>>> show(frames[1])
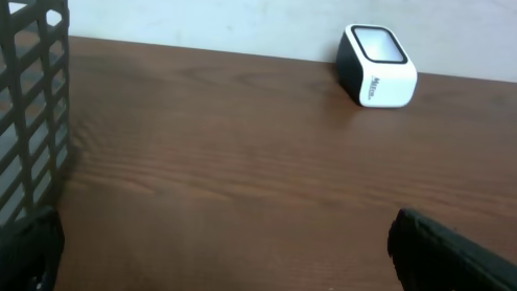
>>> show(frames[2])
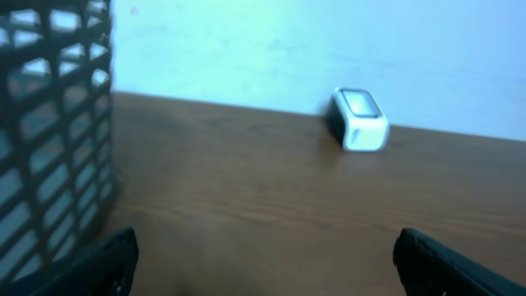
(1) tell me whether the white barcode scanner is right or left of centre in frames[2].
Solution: Right.
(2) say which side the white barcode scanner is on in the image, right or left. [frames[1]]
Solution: Right.
